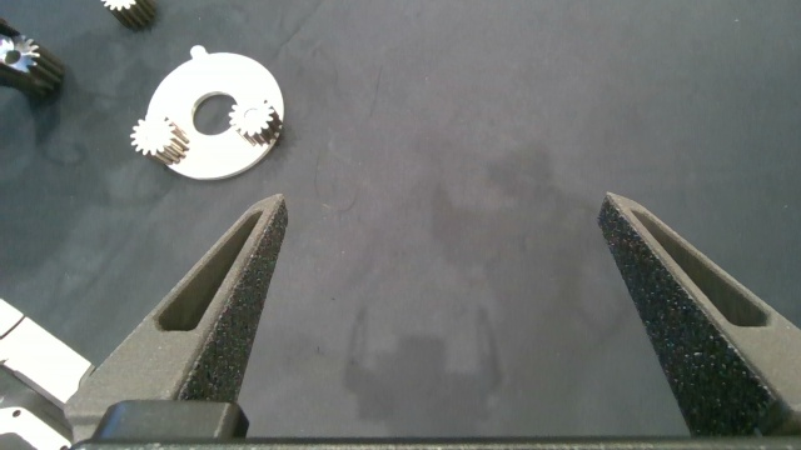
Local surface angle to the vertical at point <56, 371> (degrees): 87
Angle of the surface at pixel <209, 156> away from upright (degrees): 89
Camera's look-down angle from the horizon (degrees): 76
